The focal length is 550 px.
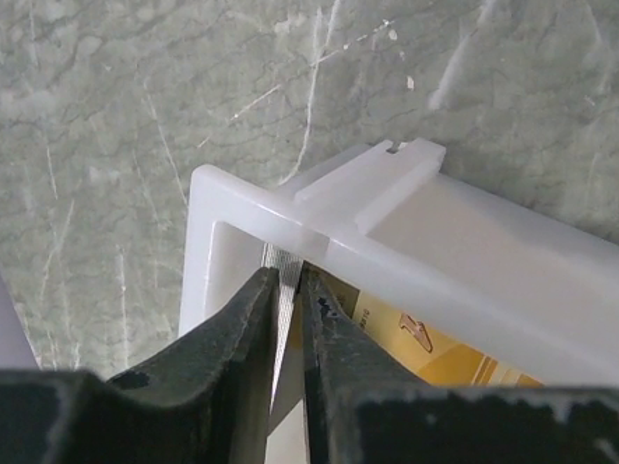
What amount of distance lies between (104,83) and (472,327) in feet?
0.668

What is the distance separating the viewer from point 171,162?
243mm

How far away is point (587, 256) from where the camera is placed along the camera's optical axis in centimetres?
14.9

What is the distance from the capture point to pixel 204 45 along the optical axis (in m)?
0.210

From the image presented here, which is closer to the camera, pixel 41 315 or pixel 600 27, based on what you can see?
pixel 600 27

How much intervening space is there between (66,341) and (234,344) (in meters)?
0.302

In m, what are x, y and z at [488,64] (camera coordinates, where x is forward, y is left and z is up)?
(0.160, -0.053, 0.050)

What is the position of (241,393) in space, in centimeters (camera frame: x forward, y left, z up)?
(7.5, 0.9, -2.2)

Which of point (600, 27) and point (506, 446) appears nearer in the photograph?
point (506, 446)

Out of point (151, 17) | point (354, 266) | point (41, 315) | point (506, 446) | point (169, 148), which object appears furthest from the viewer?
point (41, 315)

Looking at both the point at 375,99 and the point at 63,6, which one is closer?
the point at 375,99

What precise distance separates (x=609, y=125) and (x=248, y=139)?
4.99 inches

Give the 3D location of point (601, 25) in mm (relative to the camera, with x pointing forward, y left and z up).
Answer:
(142, -77, 55)

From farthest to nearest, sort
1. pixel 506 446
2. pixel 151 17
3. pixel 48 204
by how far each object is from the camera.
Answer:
pixel 48 204, pixel 151 17, pixel 506 446

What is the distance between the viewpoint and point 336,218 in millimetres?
127

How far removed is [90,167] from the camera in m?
0.273

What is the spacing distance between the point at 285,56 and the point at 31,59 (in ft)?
0.493

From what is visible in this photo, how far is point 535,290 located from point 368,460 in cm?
10.5

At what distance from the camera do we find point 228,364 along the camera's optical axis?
0.083 meters

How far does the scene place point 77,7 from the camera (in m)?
0.237

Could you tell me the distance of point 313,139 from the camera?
7.89 inches

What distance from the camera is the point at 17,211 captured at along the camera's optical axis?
1.067 ft

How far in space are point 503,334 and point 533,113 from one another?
0.078m
